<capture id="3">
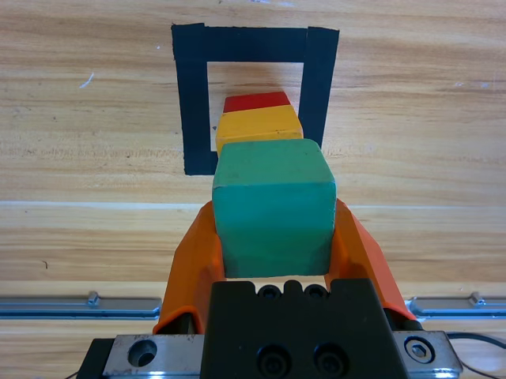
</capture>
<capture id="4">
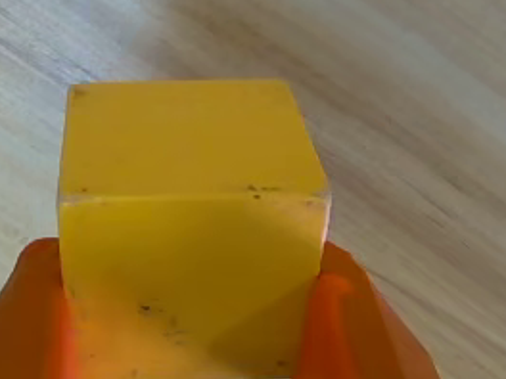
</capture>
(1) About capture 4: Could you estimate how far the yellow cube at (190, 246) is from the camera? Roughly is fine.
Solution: 120 mm
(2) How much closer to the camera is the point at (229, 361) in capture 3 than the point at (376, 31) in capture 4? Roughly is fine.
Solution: 152 mm
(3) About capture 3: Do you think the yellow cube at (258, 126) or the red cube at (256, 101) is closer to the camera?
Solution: the yellow cube
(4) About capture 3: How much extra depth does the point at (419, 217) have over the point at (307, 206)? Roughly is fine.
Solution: 159 mm
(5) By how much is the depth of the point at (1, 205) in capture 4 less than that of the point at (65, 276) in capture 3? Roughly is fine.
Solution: 66 mm
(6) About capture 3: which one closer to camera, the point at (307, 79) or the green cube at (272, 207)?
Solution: the green cube at (272, 207)
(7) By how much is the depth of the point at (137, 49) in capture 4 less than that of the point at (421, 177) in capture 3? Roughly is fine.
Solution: 33 mm
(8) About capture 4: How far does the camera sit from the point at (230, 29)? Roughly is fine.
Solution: 212 mm
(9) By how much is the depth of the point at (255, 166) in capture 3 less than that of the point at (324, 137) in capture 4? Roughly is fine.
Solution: 110 mm
